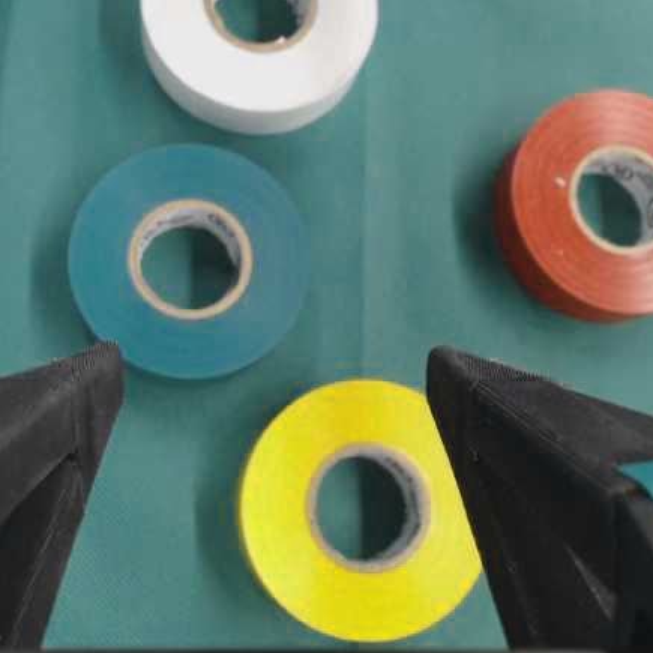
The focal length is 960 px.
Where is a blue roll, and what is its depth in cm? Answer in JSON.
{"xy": [174, 186], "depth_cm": 28.9}
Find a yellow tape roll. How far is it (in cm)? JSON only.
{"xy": [391, 596], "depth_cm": 27.0}
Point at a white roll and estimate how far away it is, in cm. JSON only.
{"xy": [260, 89], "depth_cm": 29.7}
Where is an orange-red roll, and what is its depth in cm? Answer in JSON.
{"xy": [620, 134], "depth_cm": 30.9}
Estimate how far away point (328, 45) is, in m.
0.301
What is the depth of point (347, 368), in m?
0.301
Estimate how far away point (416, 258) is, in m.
0.312
